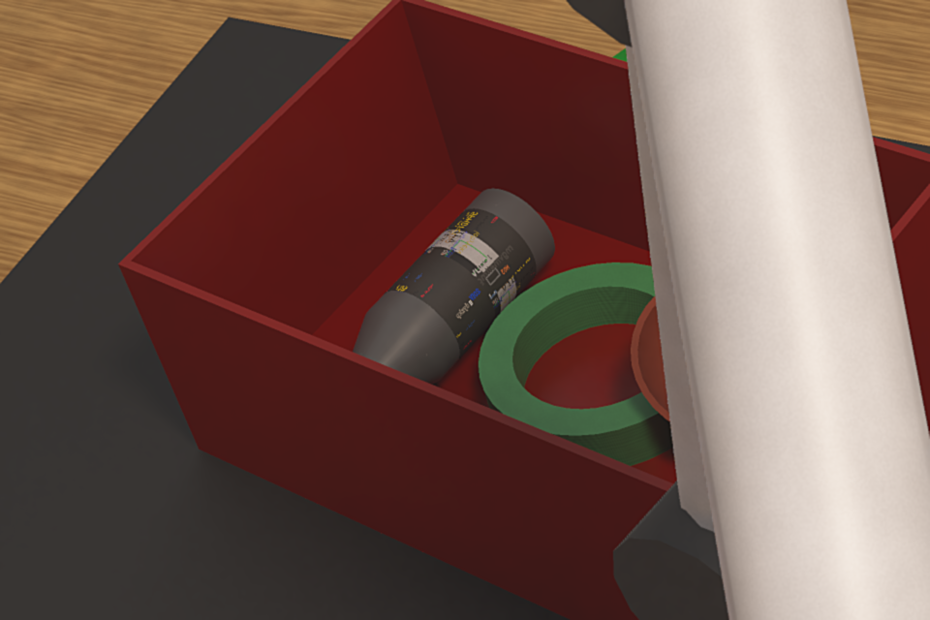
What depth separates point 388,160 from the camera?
128.0cm

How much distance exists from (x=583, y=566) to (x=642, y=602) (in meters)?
0.206

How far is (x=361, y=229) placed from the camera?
1.280m

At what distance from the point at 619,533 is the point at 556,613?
0.094 metres

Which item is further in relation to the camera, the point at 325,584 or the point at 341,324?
the point at 341,324

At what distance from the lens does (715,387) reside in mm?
615

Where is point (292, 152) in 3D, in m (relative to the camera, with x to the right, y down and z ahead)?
(-0.079, -0.072, 1.222)

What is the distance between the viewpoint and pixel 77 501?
1234mm

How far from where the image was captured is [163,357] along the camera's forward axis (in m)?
1.197

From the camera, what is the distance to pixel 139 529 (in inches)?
47.73

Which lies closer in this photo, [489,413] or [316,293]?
[489,413]

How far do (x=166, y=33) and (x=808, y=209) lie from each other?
2.019m

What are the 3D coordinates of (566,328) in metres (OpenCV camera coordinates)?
(0.047, 0.009, 1.231)

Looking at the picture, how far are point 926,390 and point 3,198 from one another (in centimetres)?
147.2

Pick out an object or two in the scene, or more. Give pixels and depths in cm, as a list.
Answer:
- bottle (457, 287): 121.4 cm

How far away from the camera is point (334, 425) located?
113.3 cm

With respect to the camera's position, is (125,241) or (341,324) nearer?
(341,324)

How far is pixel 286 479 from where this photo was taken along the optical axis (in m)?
1.202
